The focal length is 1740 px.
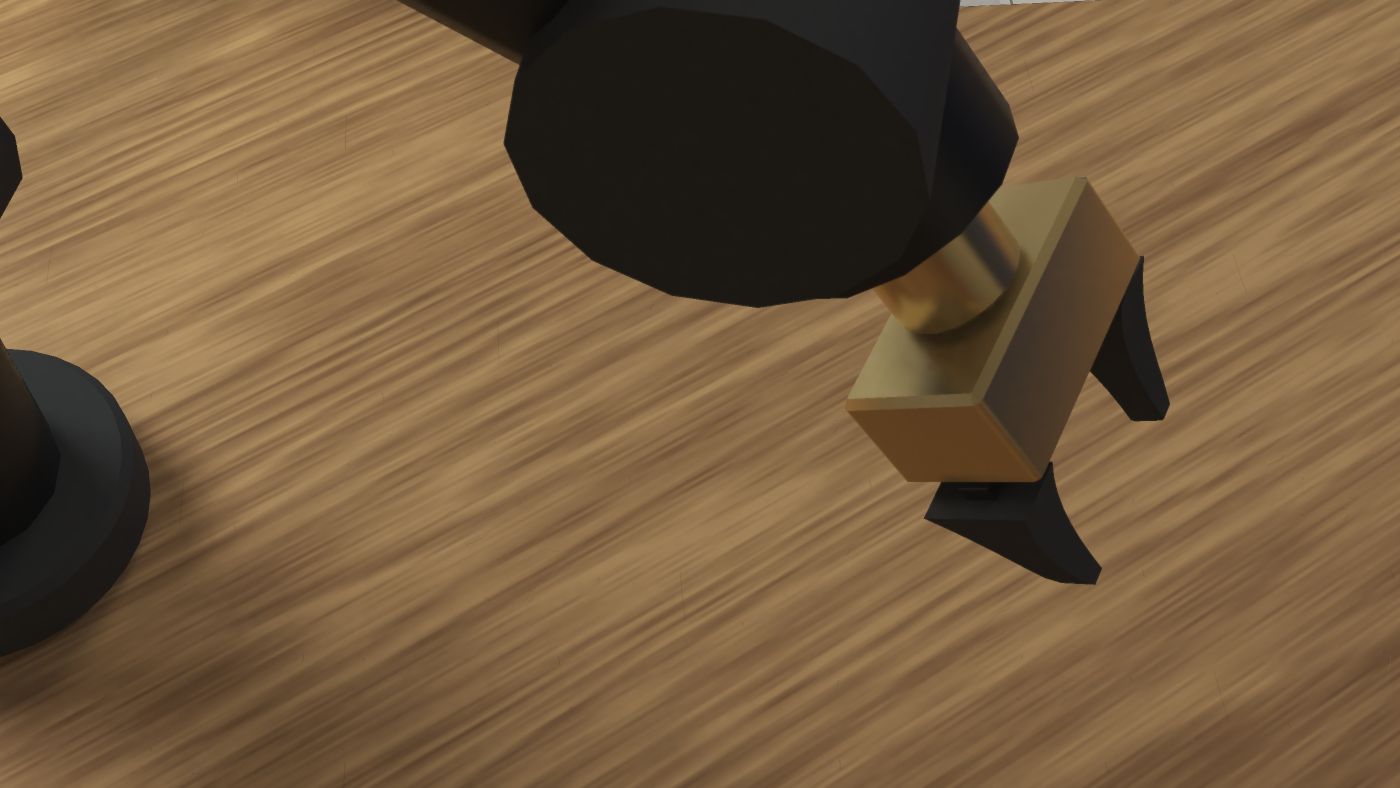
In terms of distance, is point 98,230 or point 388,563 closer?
point 388,563

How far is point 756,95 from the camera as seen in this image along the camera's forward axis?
407 millimetres

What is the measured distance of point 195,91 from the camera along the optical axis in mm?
903

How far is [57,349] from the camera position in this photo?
0.81m

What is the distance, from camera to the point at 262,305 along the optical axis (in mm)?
823

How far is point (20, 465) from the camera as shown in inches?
27.31

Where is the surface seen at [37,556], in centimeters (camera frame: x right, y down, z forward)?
(-26.9, 6.6, 70.6)

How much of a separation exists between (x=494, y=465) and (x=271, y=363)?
12.1 centimetres

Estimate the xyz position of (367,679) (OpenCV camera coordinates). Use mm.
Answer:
(-137, 117, 712)

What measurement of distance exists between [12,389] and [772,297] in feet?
1.18

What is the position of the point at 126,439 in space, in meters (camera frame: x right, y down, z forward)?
(-0.245, 0.019, 0.740)

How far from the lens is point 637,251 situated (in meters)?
0.46

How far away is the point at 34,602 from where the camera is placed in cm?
69.8

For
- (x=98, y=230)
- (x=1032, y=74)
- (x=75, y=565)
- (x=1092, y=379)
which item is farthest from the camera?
(x=1032, y=74)

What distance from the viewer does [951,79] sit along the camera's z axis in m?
0.46

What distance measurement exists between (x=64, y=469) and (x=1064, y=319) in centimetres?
43.7

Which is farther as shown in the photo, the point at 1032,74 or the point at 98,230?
the point at 1032,74

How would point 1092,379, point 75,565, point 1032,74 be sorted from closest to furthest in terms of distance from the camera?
point 75,565 → point 1092,379 → point 1032,74

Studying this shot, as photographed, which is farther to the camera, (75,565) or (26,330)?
(26,330)

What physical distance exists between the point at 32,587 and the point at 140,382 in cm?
13.1

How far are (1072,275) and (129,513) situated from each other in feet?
1.38

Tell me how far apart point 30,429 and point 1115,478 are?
1.505 feet

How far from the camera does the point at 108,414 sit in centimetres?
74.5
